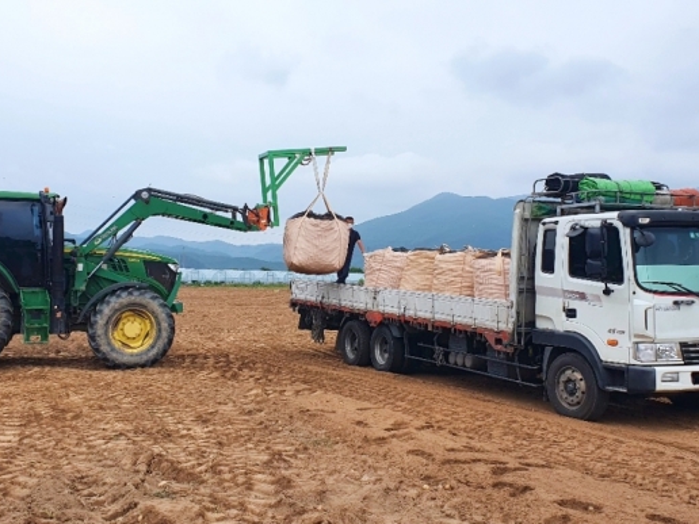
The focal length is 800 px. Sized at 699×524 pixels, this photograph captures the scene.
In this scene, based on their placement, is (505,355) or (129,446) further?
(505,355)

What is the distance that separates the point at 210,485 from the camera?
609 centimetres

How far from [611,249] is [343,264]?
5.35m

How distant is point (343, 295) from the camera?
536 inches

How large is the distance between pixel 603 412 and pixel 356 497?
4070 millimetres

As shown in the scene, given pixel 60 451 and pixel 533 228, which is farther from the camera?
pixel 533 228

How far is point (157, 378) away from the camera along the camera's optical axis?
1135cm

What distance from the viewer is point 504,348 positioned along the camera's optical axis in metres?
9.96

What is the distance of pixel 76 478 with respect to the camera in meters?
6.19

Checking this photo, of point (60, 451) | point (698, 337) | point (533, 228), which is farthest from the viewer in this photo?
point (533, 228)

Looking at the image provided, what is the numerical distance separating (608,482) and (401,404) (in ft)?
12.3

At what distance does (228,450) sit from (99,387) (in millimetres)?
3844

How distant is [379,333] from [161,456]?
6.58 meters

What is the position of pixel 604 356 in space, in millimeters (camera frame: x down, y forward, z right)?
(1033, 8635, 2780)

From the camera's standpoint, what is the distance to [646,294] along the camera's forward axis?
27.3 ft

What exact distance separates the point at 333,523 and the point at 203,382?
6.15 metres

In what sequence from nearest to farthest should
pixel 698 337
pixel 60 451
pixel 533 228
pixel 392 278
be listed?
1. pixel 60 451
2. pixel 698 337
3. pixel 533 228
4. pixel 392 278

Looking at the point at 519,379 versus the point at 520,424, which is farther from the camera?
the point at 519,379

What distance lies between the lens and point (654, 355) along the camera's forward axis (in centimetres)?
829

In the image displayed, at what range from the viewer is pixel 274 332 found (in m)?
19.3

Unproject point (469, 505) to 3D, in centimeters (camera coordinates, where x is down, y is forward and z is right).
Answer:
(174, 567, 85)

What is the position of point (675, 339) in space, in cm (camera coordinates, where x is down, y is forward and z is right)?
(81, 830, 342)

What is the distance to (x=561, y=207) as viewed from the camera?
970cm
